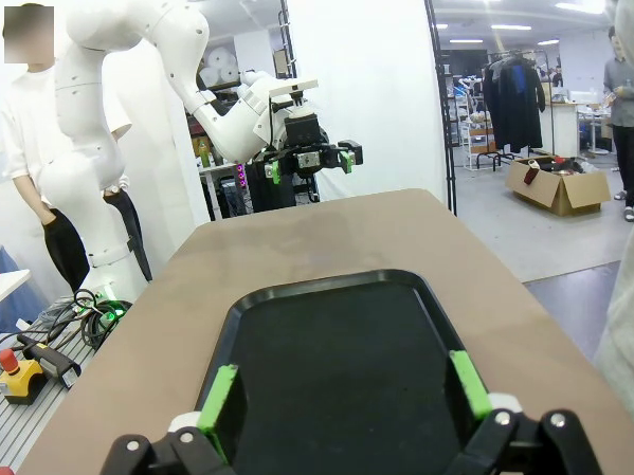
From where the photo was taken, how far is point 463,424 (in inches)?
4.19

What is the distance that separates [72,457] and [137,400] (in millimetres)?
103

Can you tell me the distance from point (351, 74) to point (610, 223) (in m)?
2.41

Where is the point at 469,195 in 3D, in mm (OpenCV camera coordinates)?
(1566, -440, 3687)

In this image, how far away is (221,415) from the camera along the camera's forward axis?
11.1cm

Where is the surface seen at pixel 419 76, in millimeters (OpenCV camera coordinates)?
(686, -1076, 2328)

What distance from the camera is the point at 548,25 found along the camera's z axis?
5097mm

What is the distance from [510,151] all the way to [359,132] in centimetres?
297.1

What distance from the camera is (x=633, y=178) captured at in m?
2.39

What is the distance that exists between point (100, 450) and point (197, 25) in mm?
629

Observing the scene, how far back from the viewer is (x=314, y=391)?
0.35m

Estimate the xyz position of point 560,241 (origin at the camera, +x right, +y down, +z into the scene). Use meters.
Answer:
(1.804, 0.023, 2.424)

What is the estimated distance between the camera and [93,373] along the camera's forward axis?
0.41 meters

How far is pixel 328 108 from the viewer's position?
244.4cm

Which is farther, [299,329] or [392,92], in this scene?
[392,92]

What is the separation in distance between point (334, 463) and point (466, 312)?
0.25 metres

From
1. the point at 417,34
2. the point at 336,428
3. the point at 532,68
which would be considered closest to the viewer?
the point at 336,428

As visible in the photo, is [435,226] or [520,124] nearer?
[435,226]

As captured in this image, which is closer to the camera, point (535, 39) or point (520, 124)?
point (520, 124)

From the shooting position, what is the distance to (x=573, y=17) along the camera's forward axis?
483.4 cm

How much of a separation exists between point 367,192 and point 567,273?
1.46 metres

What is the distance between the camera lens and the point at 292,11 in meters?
2.25

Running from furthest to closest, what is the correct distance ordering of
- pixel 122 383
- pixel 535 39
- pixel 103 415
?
1. pixel 535 39
2. pixel 122 383
3. pixel 103 415
